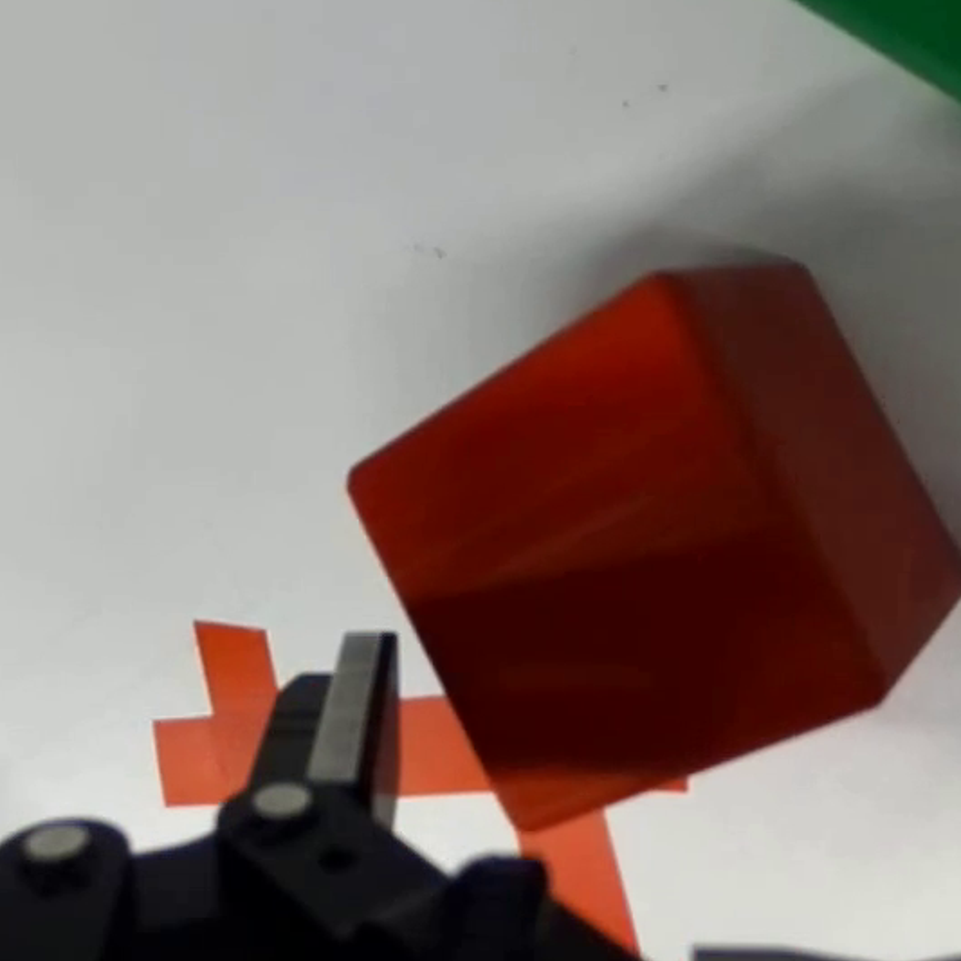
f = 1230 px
Do you know how wide the red block is?
6.5 centimeters.
From the camera, how far is the red block?
12.8 centimeters.
